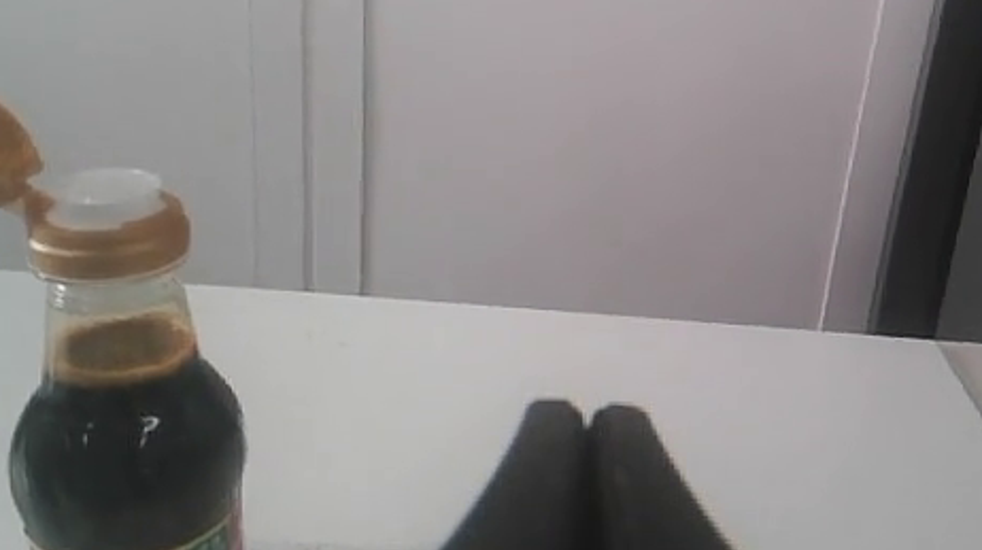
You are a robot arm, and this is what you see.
**Should the jaws be shifted right to match up with the dark liquid at (128, 440)? Return JSON.**
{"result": false}

**Along the approach axis only, how far from the fingertips to the dark liquid at (128, 440), in cm? Return JSON.**
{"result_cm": 15.9}

